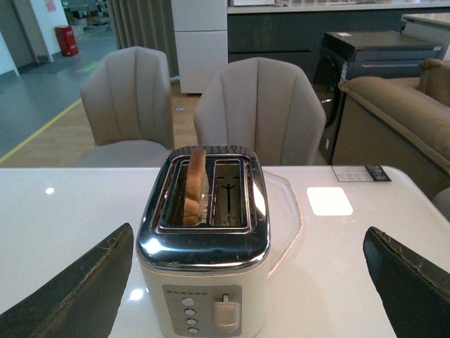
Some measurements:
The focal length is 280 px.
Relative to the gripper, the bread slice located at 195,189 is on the left.
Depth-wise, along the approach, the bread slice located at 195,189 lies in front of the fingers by 20.8 cm.
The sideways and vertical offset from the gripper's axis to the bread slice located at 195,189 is 4.4 cm left and 11.9 cm down.
